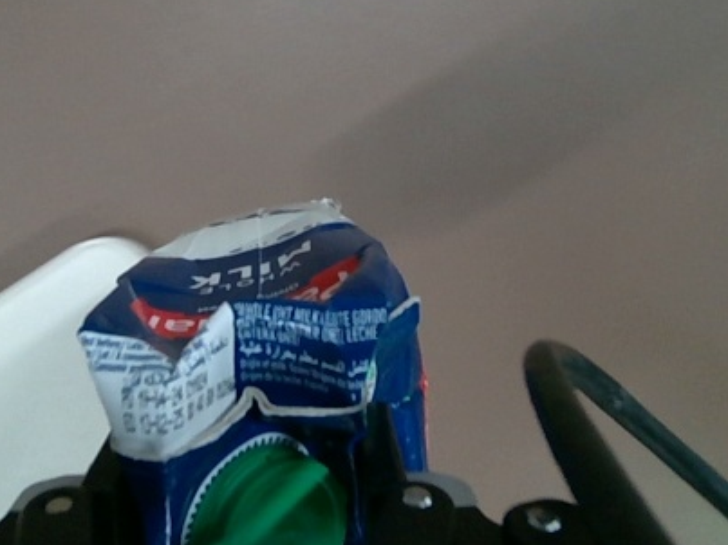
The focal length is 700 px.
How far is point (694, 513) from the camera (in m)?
0.547
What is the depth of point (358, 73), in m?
0.467
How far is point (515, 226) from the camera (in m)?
0.496
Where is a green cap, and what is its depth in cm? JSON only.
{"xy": [266, 531], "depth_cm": 11.9}
